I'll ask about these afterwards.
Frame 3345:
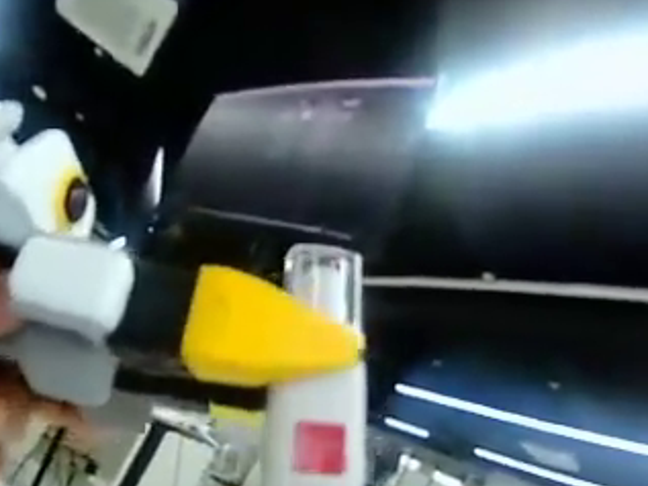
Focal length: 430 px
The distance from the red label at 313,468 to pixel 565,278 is 10 feet.
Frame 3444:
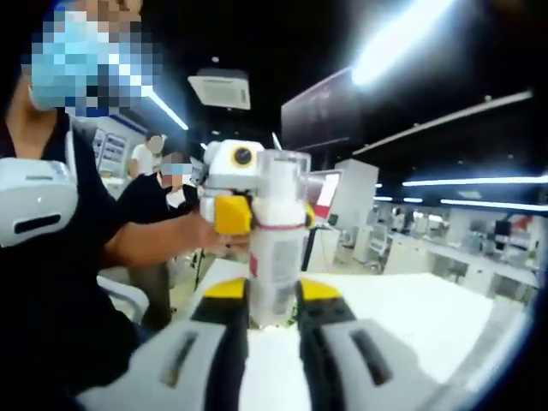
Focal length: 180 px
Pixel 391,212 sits 15 feet from the camera.
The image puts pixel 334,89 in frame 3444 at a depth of 2 feet.
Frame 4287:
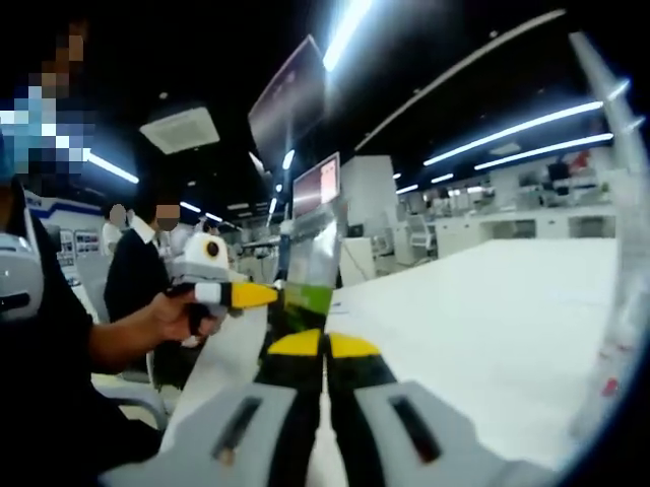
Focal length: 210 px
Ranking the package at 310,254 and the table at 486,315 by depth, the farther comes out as the table.
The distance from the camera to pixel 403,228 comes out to 12 feet.
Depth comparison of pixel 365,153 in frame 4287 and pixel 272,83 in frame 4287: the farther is pixel 365,153 in frame 4287.
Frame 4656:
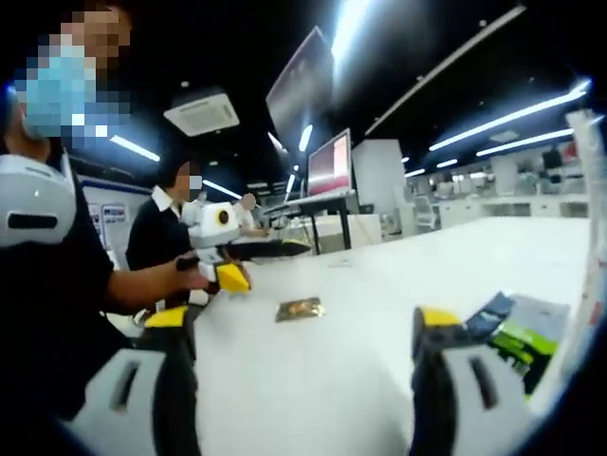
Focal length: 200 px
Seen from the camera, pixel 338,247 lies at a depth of 7 feet.
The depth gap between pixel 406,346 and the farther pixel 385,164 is 14 feet.
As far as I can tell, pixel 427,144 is 14 feet from the camera.
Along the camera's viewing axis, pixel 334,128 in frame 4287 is 12 feet out.
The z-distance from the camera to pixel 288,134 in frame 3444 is 3 feet.
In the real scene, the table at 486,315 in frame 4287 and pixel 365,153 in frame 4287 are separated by 17 feet, point to point.
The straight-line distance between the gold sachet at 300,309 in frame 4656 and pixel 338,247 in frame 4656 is 6 feet.
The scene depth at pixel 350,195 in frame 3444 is 14 feet.
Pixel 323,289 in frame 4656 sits 1 foot from the camera.
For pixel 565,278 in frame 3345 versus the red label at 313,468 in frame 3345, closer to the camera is the red label at 313,468 in frame 3345.
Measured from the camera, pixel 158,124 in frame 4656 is 7 feet away.
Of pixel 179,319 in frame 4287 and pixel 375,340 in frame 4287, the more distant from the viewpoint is pixel 375,340 in frame 4287.
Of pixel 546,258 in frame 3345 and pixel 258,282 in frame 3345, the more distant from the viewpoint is pixel 546,258 in frame 3345.
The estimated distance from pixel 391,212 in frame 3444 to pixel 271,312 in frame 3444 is 19 feet.
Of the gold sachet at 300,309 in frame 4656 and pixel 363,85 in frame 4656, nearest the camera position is the gold sachet at 300,309 in frame 4656.
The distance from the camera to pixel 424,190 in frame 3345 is 9 feet.
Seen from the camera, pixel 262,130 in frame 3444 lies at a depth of 14 feet.
